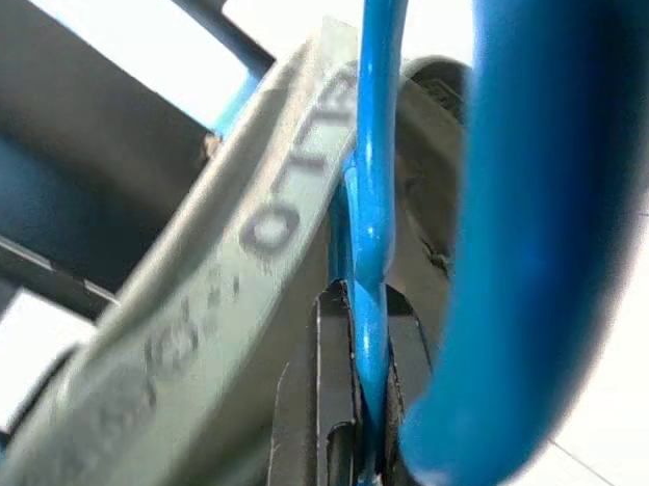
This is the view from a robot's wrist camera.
Comparing how far the point at (483, 225) and the point at (315, 370) are from the camera, the farther is the point at (315, 370).
The distance from the camera to the point at (304, 408) is 3 inches.
In camera coordinates, the point at (455, 351) has a depth of 2 inches.
The camera is separated from the point at (575, 298) by 2 inches.
Measured from the camera, the point at (364, 183) is 3 inches away.
